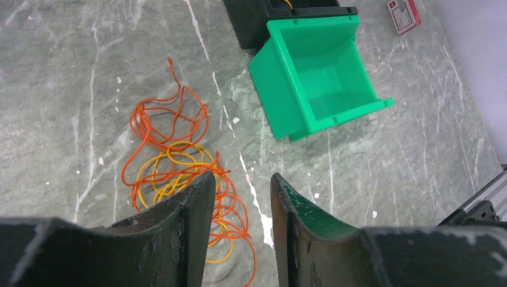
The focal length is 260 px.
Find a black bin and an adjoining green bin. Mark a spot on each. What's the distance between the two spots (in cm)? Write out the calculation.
Black bin: pixel (250, 13), depth ≈ 28.1 cm
Adjoining green bin: pixel (315, 92), depth ≈ 36.6 cm
Gap across the image ≈ 11.5 cm
Depth gap = 36.6 - 28.1 = 8.5 cm
Distance = √(gap across the image² + depth gap²) = √(11.5² + 8.5²) = 14.3 cm
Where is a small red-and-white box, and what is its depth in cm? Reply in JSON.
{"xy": [400, 12], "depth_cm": 48.2}
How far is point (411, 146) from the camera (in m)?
0.441
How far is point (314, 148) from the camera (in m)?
0.347
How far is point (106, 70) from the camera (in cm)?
25.3
